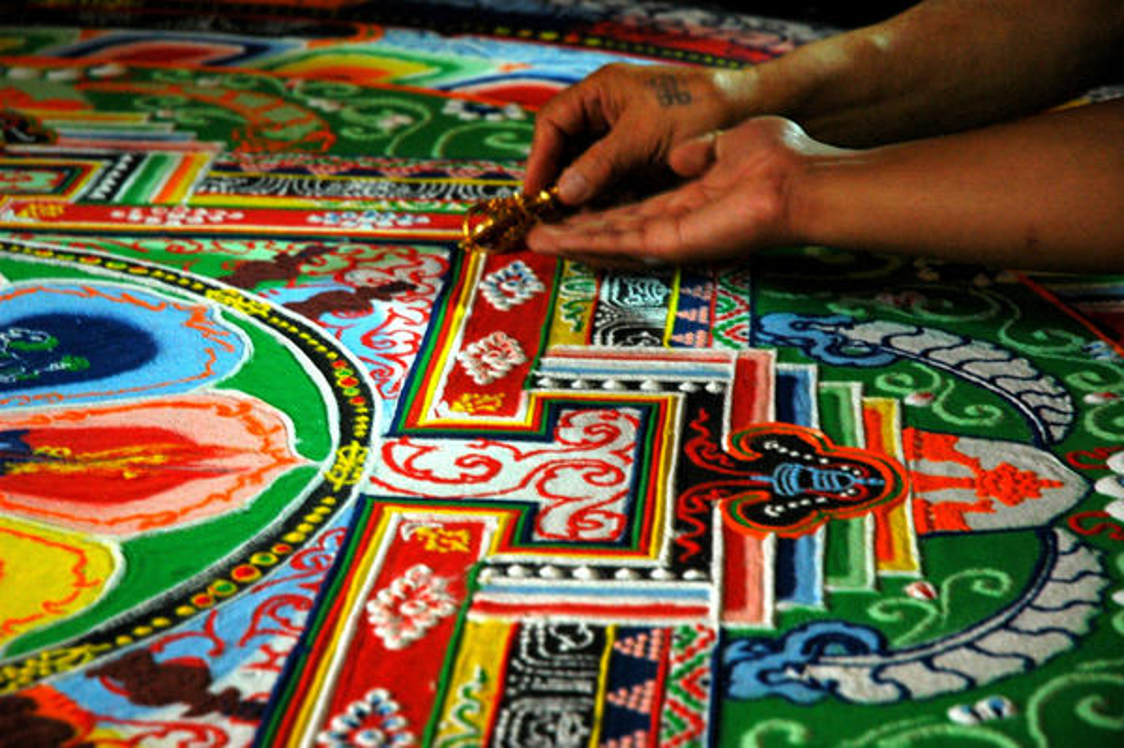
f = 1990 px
Input: If I'm looking through this camera, how far away is the golden ritual tool @ (506, 220)? Report lengths in centimeters.
Output: Its depth is about 113.5 centimeters.
